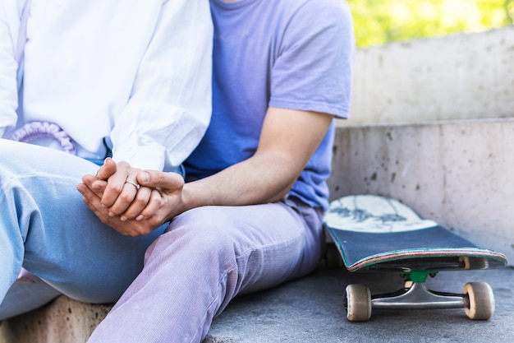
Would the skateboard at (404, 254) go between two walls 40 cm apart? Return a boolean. True
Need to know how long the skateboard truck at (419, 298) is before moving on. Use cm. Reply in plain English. Maybe 21 cm.
